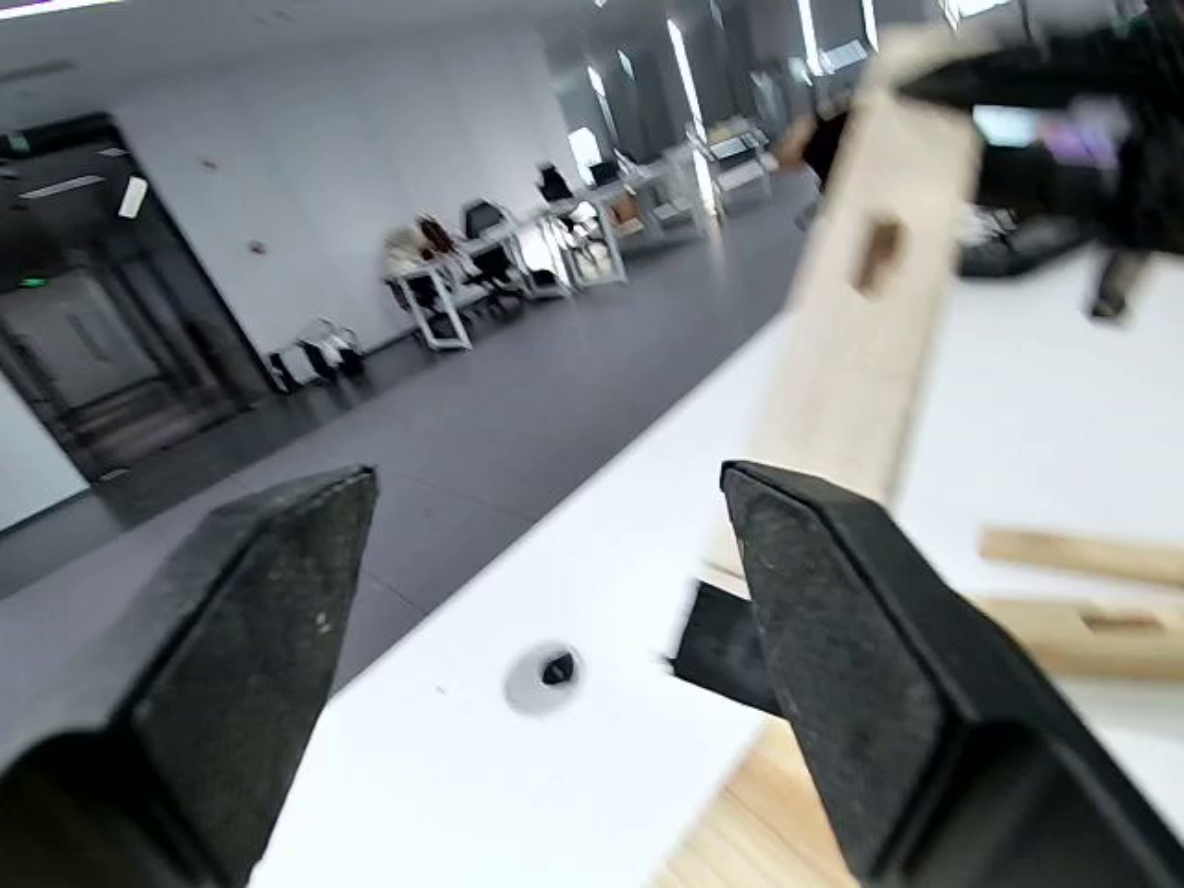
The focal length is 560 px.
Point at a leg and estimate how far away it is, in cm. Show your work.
Pixel: (870, 315)
Endpoints: (810, 236), (954, 277)
Size in pixels = √((954 - 810)² + (277 - 236)²) = 150 px
Actual size ≈ 4.0 cm
Depth = focal length · actual size / size in pixels = 560 · 4.0 / 150 = 14.9 cm
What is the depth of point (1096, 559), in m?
0.306
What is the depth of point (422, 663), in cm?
42.5
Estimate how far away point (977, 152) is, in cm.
17.0
